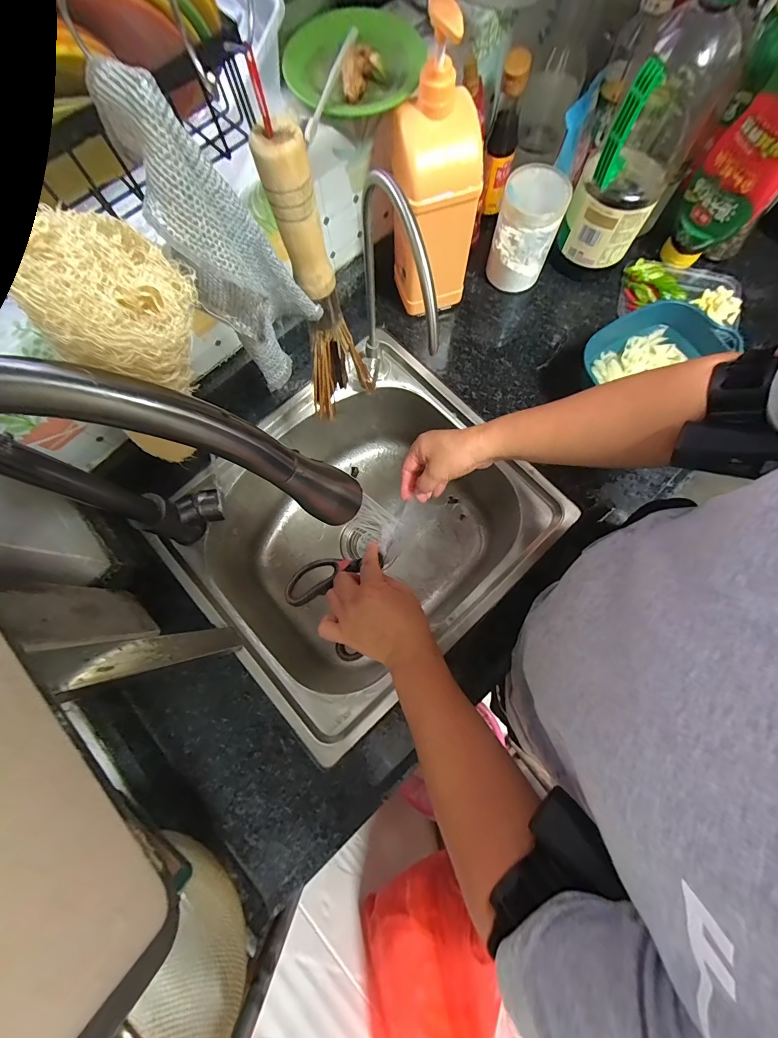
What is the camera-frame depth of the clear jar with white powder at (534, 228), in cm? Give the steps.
Edges: (546, 164), (508, 293)
True size across the line of sight ≈ 19.2 cm
Size in the image = √((546 - 508)² + (293 - 164)²) = 134 px
Focal length ≈ 380 px
Distance from the camera = focal length · true size / size in the image = 380 · 19.2 / 134 = 54.4 cm
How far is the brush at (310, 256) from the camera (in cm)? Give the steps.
Edges: (248, 49), (334, 396)
True size across the line of sight ≈ 29.4 cm
Size in the image = √((334 - 248)² + (396 - 49)²) = 357 px
Distance from the camera = focal length · true size / size in the image = 380 · 29.4 / 357 = 31.3 cm
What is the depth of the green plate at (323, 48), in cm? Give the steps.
Edges: (281, 59), (426, 59)
True size across the line of sight ≈ 15.2 cm
Size in the image = 426 - 281 = 145 px
Distance from the camera = focal length · true size / size in the image = 380 · 15.2 / 145 = 39.8 cm
